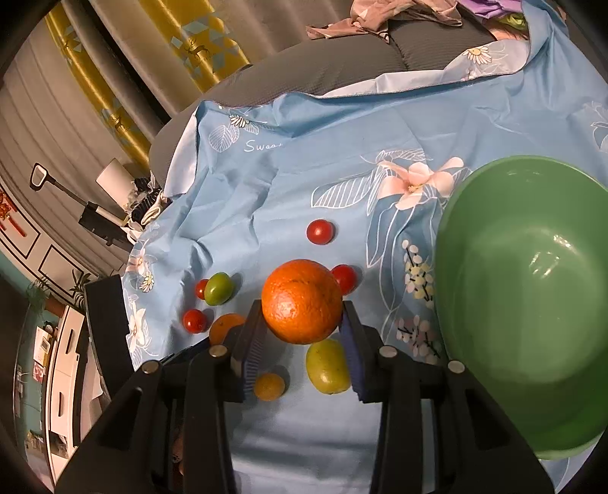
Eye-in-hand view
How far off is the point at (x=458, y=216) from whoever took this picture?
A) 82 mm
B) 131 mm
B
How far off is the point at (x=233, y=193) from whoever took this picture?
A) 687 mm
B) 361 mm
B
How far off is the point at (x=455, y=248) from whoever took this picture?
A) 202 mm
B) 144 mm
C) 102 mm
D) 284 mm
B
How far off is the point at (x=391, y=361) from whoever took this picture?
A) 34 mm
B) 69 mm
B
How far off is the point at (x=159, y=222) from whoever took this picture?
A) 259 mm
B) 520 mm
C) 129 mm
B
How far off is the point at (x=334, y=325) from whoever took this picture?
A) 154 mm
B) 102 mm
B
